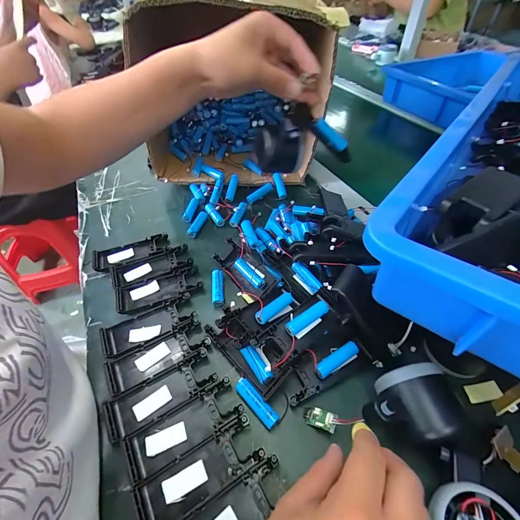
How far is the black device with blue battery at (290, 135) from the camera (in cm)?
34.9
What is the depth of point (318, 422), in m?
0.25
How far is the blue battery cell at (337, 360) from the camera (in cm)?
28.8
